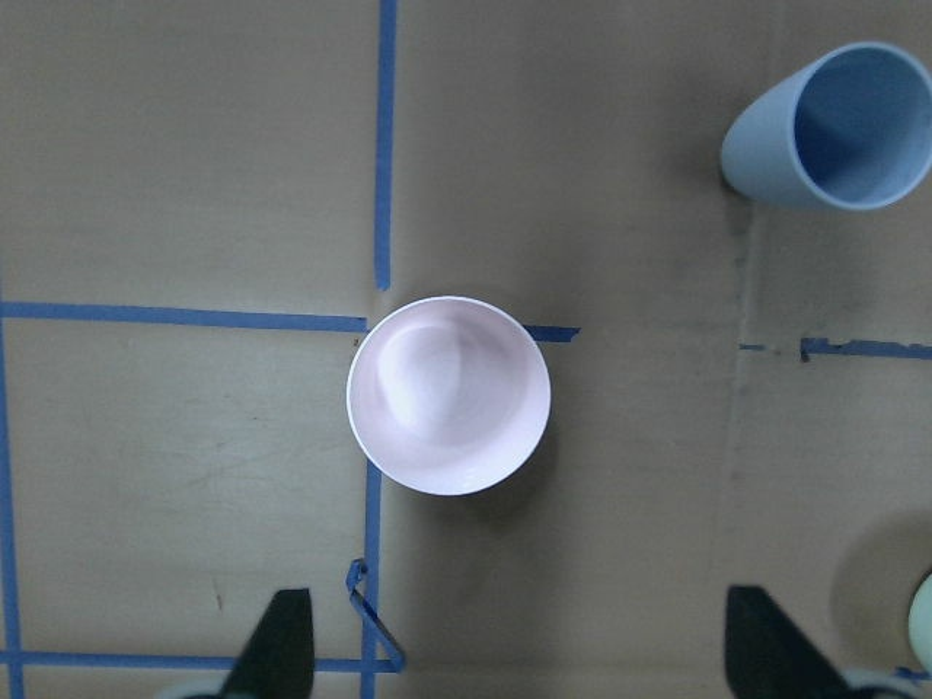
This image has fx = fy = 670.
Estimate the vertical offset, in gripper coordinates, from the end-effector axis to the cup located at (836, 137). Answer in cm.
15.7 centimeters up
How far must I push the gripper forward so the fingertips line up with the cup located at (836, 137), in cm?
~24.5 centimeters
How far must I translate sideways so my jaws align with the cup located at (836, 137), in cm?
20.0 centimeters to the right
